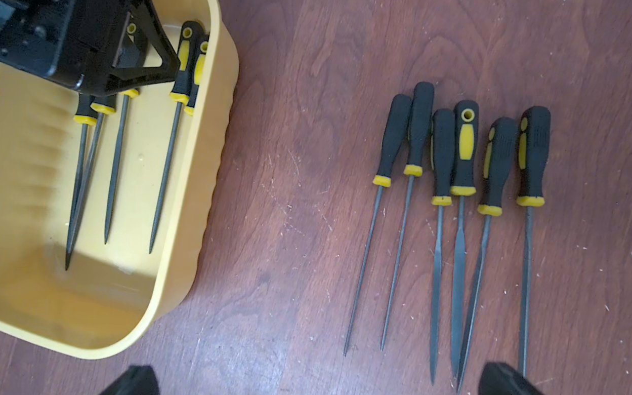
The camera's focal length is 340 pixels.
(1) So how far away from us is the spot at [469, 55] in this picture (millimeters)?
Solution: around 245 millimeters
(2) Length of the straight line joining the spot at [197, 115] and the spot at [612, 123] (millimeters)?
Solution: around 273 millimeters
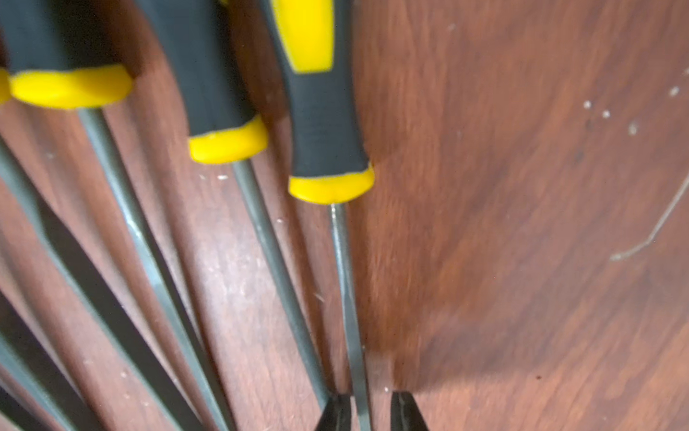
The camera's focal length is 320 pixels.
(3) So how far away from us is the spot at [557, 298] in this picture (millimeters)?
Solution: around 80 millimeters
(4) Length of the straight line joining the spot at [245, 220] and the spot at [203, 329] (millimeters)?
Solution: around 35 millimeters
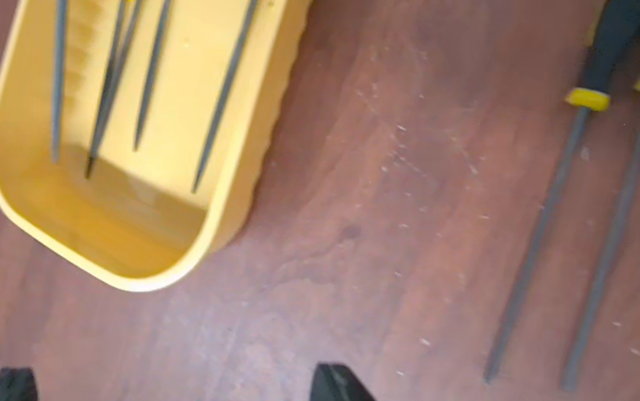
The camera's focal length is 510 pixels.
(5) So how far away from us is the spot at [127, 68] in this picture (millimeters)?
Solution: around 306 millimeters
(6) Length of the straight line joining the spot at [127, 68] and the spot at [27, 273] (millimeters)?
Solution: around 155 millimeters
